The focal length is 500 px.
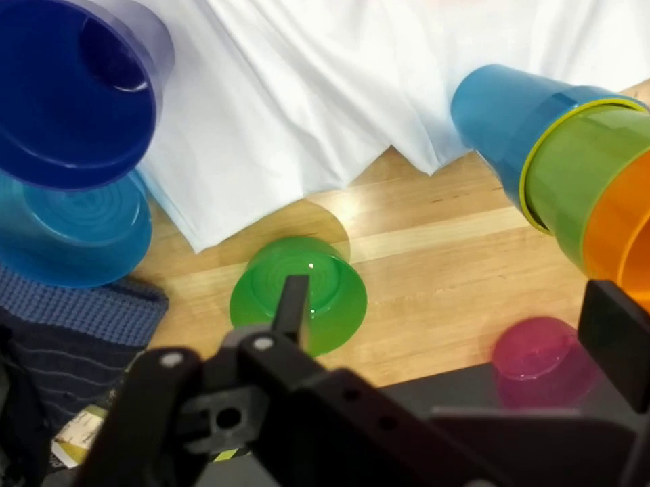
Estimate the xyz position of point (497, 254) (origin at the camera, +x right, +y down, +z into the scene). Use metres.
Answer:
(0.174, 0.011, 0.488)

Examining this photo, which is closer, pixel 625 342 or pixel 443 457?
pixel 443 457

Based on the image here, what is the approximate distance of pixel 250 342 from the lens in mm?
113

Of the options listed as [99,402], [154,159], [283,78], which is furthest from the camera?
[99,402]

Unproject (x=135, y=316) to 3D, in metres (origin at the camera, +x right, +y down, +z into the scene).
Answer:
(-0.160, 0.062, 0.432)

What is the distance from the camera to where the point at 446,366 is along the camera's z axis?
1.839 ft

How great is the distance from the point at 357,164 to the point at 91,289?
9.27 inches

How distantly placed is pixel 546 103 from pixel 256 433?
0.25m

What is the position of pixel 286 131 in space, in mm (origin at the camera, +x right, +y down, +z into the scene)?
(-30, -88, 393)

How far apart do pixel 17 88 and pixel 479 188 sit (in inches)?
13.78

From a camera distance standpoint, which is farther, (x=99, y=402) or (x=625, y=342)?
(x=99, y=402)

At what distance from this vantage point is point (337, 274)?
47.1cm

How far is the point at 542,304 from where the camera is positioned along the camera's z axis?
1.731 ft

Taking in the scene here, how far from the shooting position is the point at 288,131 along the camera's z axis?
15.42 inches

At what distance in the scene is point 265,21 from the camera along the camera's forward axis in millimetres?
349

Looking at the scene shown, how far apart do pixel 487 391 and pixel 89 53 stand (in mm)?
530

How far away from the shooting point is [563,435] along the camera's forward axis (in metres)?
0.09

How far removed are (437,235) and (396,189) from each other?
66 mm

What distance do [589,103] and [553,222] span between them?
0.07 meters

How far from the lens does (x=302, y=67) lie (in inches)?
14.21

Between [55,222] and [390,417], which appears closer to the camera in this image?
[390,417]

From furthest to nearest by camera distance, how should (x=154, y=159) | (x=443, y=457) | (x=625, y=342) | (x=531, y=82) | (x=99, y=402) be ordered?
1. (x=99, y=402)
2. (x=154, y=159)
3. (x=531, y=82)
4. (x=625, y=342)
5. (x=443, y=457)

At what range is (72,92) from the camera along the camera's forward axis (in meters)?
0.32
